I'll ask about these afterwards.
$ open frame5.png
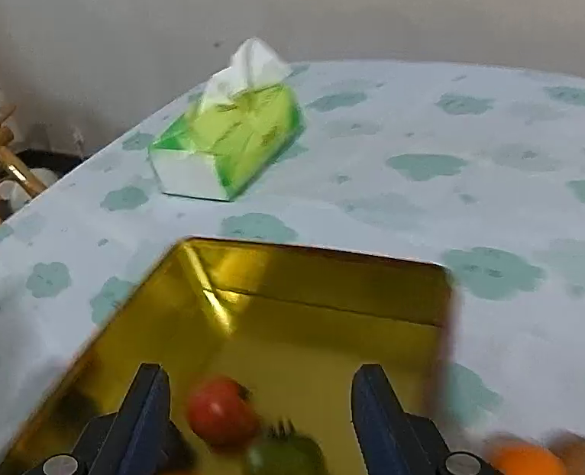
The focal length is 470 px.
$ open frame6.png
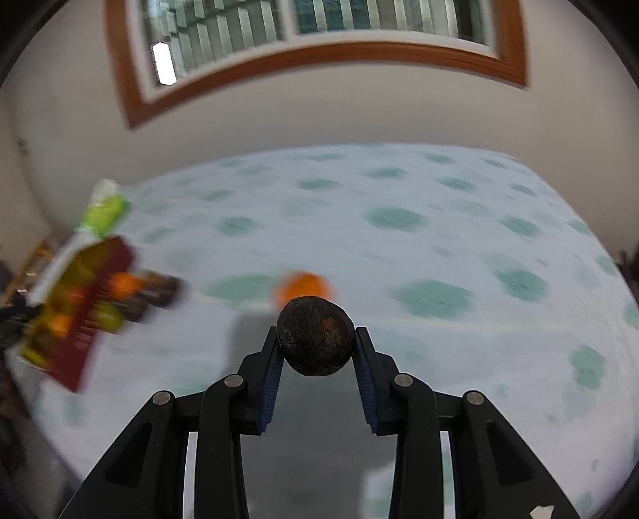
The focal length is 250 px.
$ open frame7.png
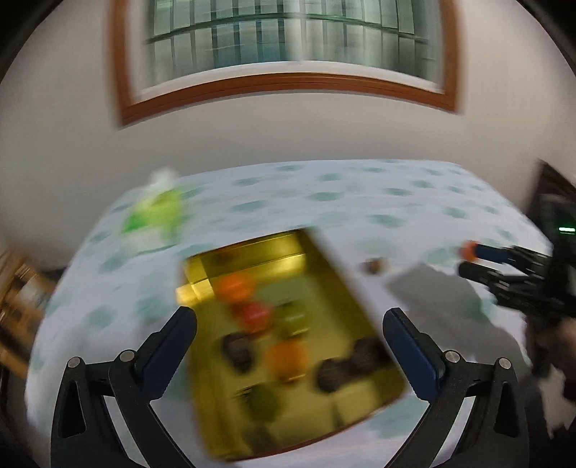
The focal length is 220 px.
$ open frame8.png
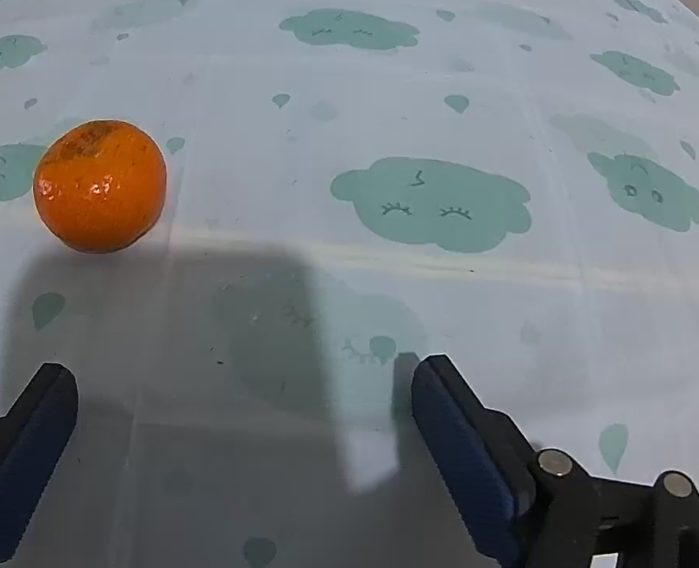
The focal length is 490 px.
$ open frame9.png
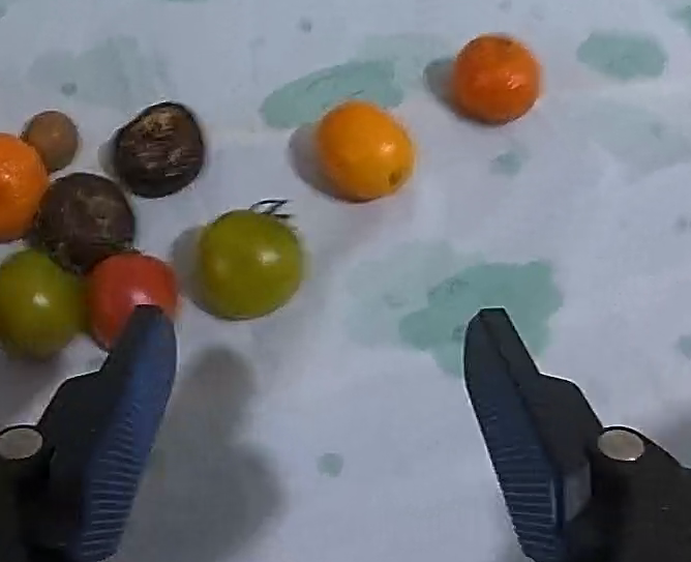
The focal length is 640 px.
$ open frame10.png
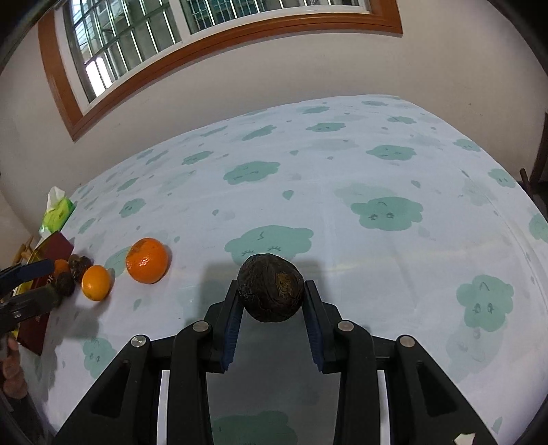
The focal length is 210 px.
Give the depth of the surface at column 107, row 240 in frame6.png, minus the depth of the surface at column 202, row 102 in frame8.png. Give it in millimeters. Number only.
94
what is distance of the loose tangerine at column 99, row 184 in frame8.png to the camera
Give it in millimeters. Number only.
119
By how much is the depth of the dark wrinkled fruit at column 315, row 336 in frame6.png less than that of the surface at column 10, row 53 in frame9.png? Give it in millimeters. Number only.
165
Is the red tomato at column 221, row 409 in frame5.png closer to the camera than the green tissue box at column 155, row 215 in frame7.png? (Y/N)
Y
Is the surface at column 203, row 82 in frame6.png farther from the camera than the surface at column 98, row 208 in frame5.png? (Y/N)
Y
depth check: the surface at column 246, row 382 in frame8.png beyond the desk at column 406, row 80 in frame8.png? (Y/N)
N
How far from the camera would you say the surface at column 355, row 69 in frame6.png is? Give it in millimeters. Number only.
520
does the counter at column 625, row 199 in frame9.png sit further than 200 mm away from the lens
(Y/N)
Y
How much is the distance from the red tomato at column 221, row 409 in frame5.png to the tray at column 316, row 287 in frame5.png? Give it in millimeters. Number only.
91
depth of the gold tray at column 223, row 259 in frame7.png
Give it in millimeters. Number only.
279
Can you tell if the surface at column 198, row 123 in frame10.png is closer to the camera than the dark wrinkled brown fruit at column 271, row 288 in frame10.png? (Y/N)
N
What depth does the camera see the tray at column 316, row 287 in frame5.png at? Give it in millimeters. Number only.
270
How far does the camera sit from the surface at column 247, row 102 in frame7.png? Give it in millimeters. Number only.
661
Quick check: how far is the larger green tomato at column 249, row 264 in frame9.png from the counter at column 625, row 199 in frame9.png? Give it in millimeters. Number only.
179
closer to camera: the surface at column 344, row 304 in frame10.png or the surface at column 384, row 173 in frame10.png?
surface at column 344, row 304 in frame10.png
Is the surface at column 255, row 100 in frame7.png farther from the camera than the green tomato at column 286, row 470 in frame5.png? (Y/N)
Y
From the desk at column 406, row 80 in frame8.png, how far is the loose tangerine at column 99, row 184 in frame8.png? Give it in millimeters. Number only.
143
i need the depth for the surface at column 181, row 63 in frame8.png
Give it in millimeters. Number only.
202
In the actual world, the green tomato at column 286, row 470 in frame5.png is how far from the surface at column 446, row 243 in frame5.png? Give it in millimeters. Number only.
187
